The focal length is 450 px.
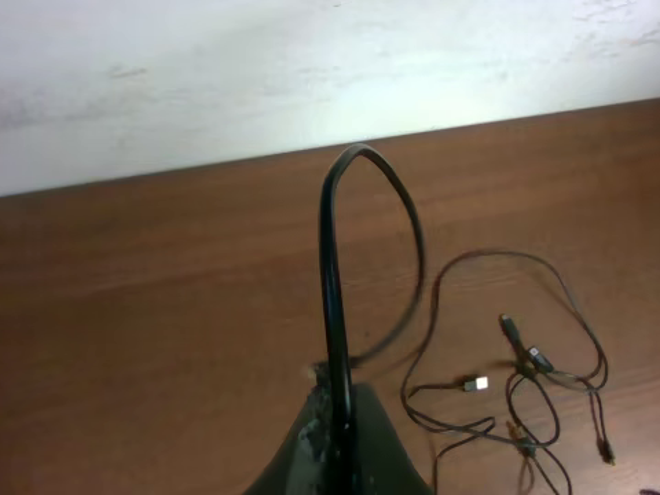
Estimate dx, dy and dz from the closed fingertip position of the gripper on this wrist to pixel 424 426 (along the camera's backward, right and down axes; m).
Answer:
(-0.400, 0.102, 0.168)

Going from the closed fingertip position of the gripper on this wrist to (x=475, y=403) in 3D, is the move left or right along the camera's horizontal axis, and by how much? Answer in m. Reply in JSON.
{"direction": "right", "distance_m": 0.165}

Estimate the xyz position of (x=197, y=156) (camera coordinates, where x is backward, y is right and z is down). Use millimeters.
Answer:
(-592, -172, -119)

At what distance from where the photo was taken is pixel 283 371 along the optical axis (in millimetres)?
511

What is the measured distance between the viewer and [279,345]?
52.2 cm

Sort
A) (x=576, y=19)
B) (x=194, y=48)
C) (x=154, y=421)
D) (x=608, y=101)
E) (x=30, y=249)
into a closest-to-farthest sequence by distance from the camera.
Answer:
(x=194, y=48), (x=154, y=421), (x=576, y=19), (x=30, y=249), (x=608, y=101)

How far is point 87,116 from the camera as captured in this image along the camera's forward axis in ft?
1.601

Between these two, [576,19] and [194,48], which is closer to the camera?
[194,48]

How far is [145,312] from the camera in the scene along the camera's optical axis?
528 millimetres

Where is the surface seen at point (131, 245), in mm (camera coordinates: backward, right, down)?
(-560, -243, -2)

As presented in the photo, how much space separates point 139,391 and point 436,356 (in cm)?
33.7

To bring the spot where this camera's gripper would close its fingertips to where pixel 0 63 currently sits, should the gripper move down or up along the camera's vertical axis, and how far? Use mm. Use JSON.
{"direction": "up", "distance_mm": 198}

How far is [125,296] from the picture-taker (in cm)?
53.5

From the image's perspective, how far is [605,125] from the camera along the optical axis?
0.690 m

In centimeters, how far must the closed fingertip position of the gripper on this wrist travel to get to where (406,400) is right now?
44.2

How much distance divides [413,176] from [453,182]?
0.058 meters

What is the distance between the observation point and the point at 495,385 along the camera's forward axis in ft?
1.699

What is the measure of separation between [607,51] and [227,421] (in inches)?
26.49

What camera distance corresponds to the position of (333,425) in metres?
0.073

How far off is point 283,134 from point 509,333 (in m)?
0.384

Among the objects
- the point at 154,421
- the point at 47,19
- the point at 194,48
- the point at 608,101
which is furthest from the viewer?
the point at 608,101

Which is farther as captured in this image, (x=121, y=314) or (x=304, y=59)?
(x=121, y=314)

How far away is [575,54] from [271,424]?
60.2 cm

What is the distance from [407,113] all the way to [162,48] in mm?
321

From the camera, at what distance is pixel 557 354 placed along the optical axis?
537 mm

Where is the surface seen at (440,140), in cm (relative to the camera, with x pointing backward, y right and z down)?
(-65.5, 16.5, -15.8)

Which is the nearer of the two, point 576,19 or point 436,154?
point 576,19
